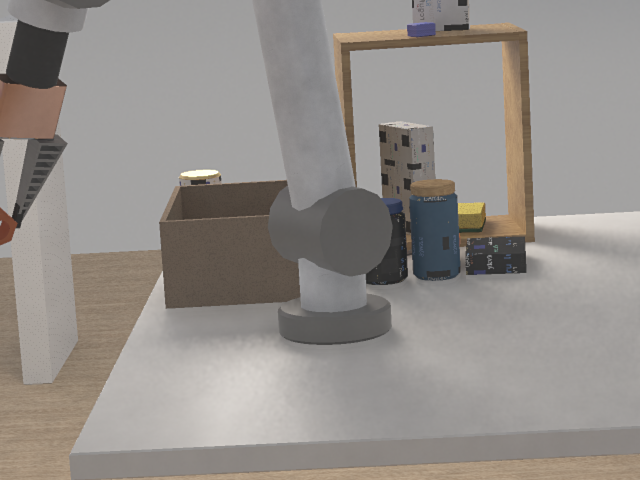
Question: Now determine: the block @ (421, 29) or the point at (365, 330), which is farther from the camera? Answer in JSON.
Answer: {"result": "block @ (421, 29)"}

Question: Estimate how far the block @ (421, 29) lies from the box @ (495, 255) in the physical scene. Report lengths in m. Answer in JSON.
Answer: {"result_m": 0.38}

Question: 5 m: is the box @ (495, 255) farther than that from the camera? Answer in JSON.
Answer: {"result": false}

Question: what is distance of the point at (365, 245) to the camera
Report lengths in m. Answer in JSON.
Answer: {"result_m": 2.30}

Question: If I'm looking through this camera, how far away is the jar @ (434, 230)? Report lengths in m. Answer in JSON.
Answer: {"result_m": 2.60}

Question: Determine the distance from the jar @ (434, 230) to the point at (365, 330). Report lengths in m. Answer in JSON.
Answer: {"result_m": 0.34}

Question: depth of the point at (598, 286)
Report lengths in m. Answer in JSON.
Answer: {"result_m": 2.53}

